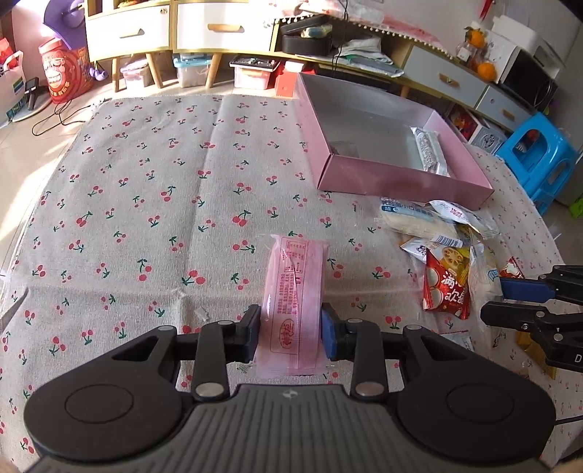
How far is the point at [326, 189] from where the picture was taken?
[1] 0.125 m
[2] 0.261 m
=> 2
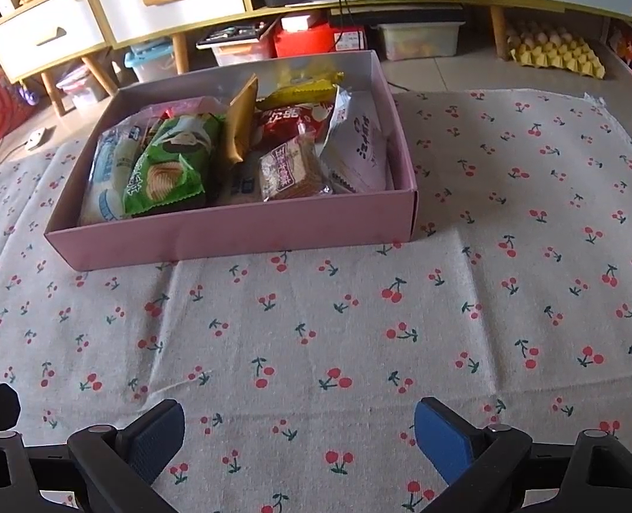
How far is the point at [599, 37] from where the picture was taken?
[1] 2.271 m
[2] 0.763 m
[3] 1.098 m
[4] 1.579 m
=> 3
